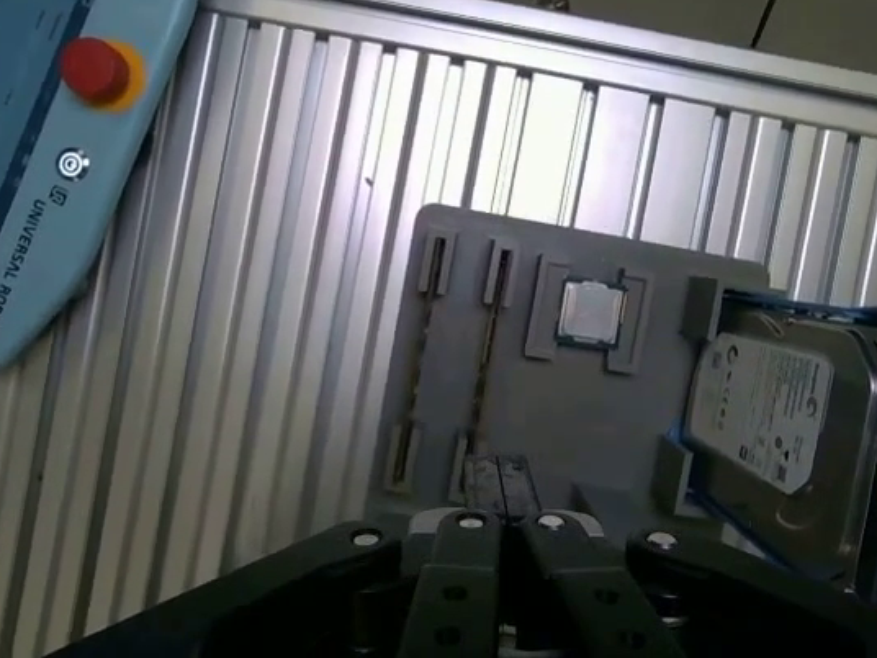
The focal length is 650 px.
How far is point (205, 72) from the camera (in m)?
0.368
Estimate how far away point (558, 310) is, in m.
0.357
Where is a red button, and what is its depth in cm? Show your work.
Location: (95, 69)
Edge pixels: (73, 91), (116, 48)
Span in the image = sqrt((116 - 73)**2 + (91 - 48)**2) = 61 px
True span ~ 2.9 cm
Depth = focal length * true span / span in the image = 650 * 2.9 / 61 = 30.9 cm
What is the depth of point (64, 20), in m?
0.330
